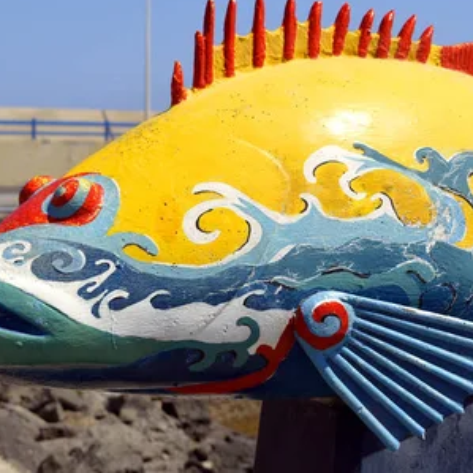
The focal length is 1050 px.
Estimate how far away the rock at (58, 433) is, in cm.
773.8
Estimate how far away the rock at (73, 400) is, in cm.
886.7
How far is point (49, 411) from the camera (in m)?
8.414
